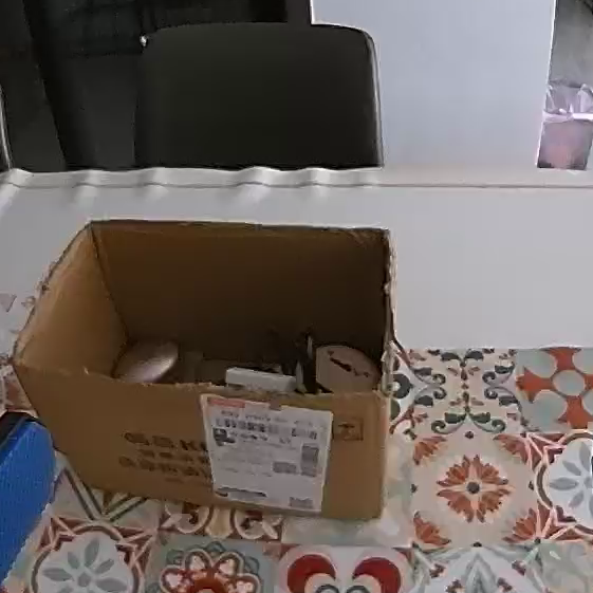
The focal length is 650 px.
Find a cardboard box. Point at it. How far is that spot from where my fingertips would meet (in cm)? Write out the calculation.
Where the fingertips would meet: pixel (328, 410), depth: about 12.9 cm
Cardboard box: pixel (234, 293), depth: about 49.3 cm
Ahead = object depth - fingertip depth = 49.3 - 12.9 = 36.4 cm
Right of the fingertips: about -6.9 cm
Down from the fingertips: about 1.1 cm
Distance = sqrt(ahead^2 + right^2 + down^2) = sqrt(36.4^2 + (-6.9)^2 + 1.1^2) = 37.1 cm
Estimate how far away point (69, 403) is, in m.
0.374
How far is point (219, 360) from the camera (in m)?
0.542
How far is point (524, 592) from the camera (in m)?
0.371
